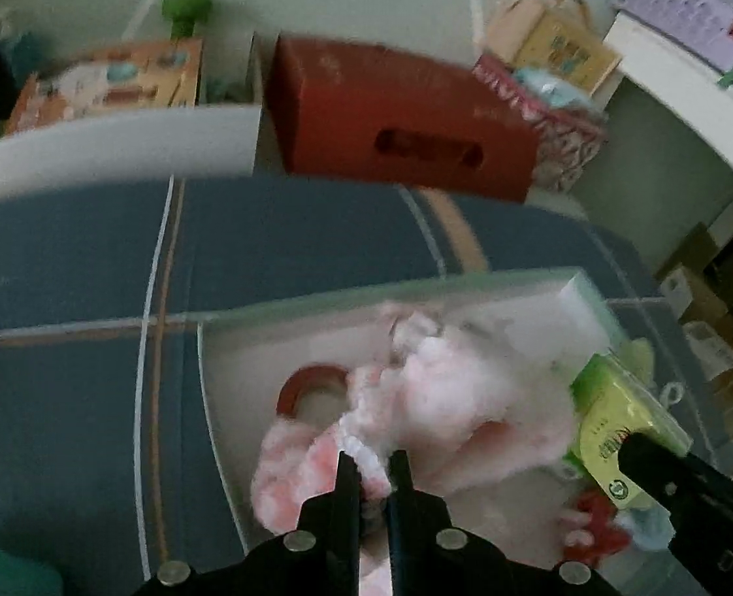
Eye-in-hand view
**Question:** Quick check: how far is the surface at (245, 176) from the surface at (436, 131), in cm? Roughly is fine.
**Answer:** 25 cm

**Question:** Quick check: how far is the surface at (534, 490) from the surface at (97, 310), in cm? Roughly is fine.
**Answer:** 28 cm

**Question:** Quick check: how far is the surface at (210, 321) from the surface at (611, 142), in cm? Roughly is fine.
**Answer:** 106 cm

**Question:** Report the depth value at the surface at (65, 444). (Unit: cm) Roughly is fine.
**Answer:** 15 cm

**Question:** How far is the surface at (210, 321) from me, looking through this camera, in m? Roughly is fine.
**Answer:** 0.18 m

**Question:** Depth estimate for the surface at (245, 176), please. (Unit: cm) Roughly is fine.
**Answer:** 32 cm

